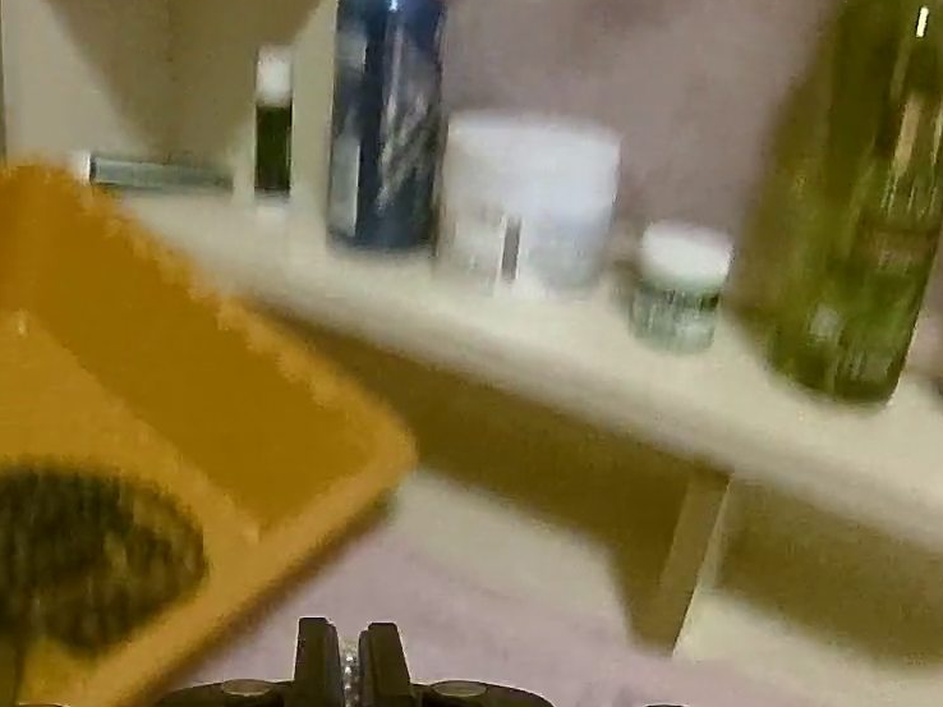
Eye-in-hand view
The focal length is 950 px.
**What would you say the width of the white jar located at (527, 187) is?**
Roughly 0.061 metres.

**Need the closer of the small jar located at (682, 267) and the green bottle located at (904, 54) to the camera.**
The green bottle.

**Straight-line distance, the white jar located at (527, 187) to the blue bottle located at (385, 111)?**
Roughly 0.067 metres.

**Please tell me the depth of the blue bottle located at (385, 111) as seen from the camera.**
Roughly 0.342 metres.

**How far does the white jar located at (527, 187) lie from the point of view of this shot?**
Roughly 0.310 metres.

